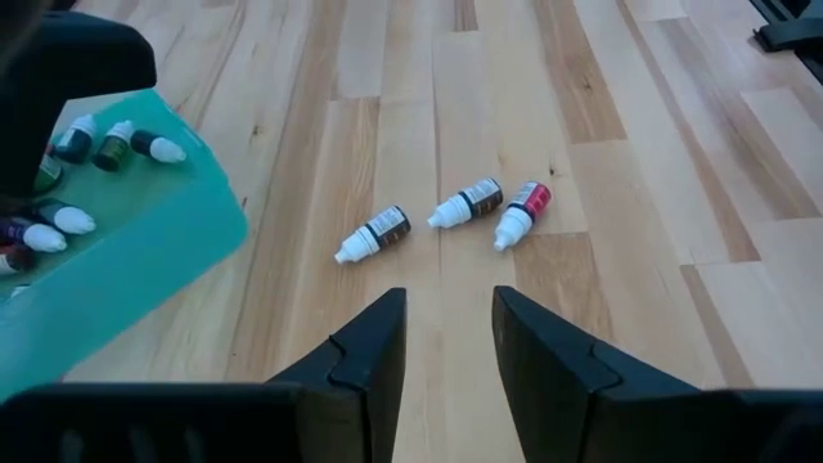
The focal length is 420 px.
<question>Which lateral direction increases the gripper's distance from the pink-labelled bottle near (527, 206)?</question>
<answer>left</answer>
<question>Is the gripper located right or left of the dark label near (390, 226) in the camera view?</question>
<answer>right</answer>
